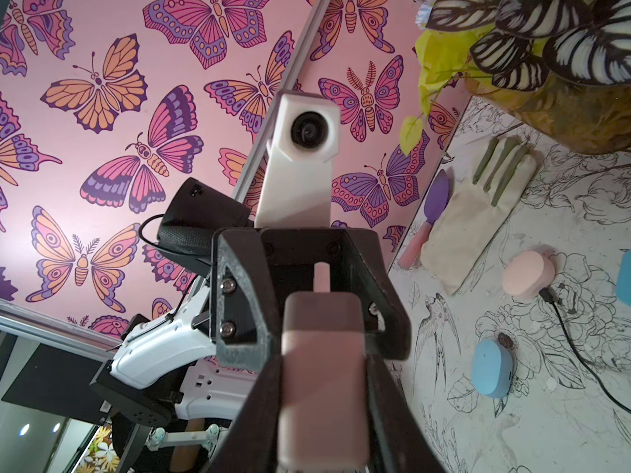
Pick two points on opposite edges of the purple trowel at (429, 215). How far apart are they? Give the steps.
Actual span ≈ 19.6 cm
Edge pixels: (406, 268), (447, 175)
Span in pixels = √((447 - 406)² + (268 - 175)²) = 102 px
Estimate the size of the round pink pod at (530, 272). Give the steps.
Actual span ≈ 5.8 cm
Edge pixels: (509, 294), (545, 257)
Span in pixels = √((545 - 509)² + (294 - 257)²) = 52 px
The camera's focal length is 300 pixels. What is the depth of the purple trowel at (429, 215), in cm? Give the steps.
Distance = focal length × actual span / span in pixels = 300 × 19.6 / 102 = 57.6 cm
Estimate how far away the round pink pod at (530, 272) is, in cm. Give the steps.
Distance = focal length × actual span / span in pixels = 300 × 5.8 / 52 = 33.5 cm
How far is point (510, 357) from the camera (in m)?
0.352
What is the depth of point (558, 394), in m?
0.301
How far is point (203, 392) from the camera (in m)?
0.421
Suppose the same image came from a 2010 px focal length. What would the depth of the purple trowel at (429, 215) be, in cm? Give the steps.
Distance = focal length × actual span / span in pixels = 2010 × 19.6 / 102 = 386.2 cm
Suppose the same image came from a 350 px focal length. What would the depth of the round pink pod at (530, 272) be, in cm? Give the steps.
Distance = focal length × actual span / span in pixels = 350 × 5.8 / 52 = 39.0 cm
